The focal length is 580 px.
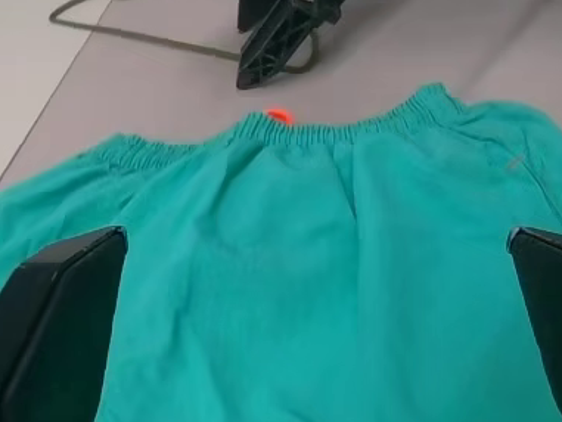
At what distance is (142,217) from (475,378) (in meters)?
0.18

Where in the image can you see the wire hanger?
(139, 16)

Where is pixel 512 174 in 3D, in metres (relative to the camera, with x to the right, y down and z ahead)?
(0.108, -0.017, 0.273)

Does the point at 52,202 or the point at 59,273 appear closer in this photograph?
the point at 59,273

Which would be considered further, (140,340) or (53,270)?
(140,340)

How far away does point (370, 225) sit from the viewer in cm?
27.0

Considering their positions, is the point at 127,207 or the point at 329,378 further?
the point at 127,207

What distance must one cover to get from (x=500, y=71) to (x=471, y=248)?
0.13m

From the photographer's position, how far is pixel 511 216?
10.27 inches

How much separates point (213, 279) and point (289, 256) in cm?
3.7

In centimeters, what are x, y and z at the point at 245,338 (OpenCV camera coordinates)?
(-1.5, 5.5, 25.1)

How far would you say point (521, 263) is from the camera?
4.09 inches

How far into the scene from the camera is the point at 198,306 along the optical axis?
0.864 ft

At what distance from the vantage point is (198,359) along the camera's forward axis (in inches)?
9.77

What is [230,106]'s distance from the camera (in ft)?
1.21

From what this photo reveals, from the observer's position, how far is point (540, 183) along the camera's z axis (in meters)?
0.26

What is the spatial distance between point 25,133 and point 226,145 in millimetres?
174

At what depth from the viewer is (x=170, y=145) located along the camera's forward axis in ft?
1.16
